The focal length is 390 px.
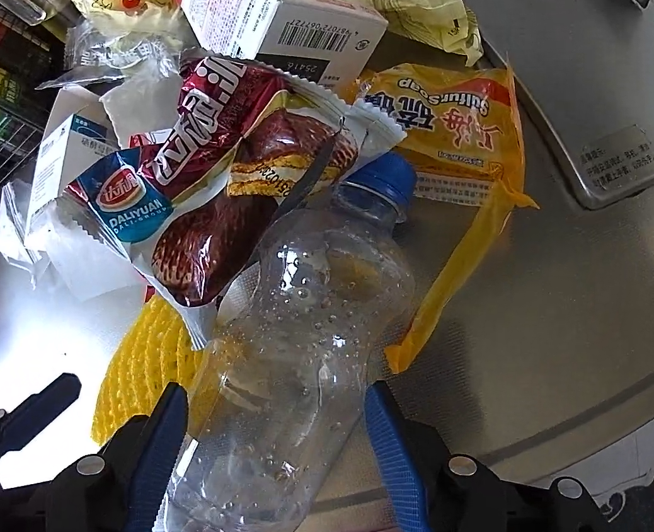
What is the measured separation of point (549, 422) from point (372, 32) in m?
0.179

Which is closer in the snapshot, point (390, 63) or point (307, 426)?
point (307, 426)

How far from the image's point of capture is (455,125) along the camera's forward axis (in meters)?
0.138

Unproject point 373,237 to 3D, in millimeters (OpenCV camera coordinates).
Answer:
(16, -10, 130)

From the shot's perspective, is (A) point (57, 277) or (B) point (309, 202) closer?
(B) point (309, 202)

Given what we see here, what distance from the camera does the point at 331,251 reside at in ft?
0.411

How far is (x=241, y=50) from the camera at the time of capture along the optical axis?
139 millimetres

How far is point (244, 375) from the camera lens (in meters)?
0.126

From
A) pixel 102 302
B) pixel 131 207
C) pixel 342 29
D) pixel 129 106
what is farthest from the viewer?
pixel 102 302

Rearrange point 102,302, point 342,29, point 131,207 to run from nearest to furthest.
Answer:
point 131,207 → point 342,29 → point 102,302

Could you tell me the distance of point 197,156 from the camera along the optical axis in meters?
0.116

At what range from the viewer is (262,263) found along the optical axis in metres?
0.127

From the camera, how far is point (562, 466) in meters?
0.130

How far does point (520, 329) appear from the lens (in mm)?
148

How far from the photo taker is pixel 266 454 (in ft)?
0.405

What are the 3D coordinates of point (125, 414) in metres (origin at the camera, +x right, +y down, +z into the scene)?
(-0.088, 0.065, 0.146)

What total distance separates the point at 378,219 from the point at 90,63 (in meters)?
0.218

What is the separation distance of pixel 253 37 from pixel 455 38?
10.2cm

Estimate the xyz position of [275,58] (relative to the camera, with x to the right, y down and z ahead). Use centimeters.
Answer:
(-1.8, -8.3, 13.9)

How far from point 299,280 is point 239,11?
0.114 metres

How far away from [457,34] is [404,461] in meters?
0.186

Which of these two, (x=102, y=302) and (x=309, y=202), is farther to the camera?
(x=102, y=302)

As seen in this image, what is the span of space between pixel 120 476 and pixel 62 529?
2.1 centimetres
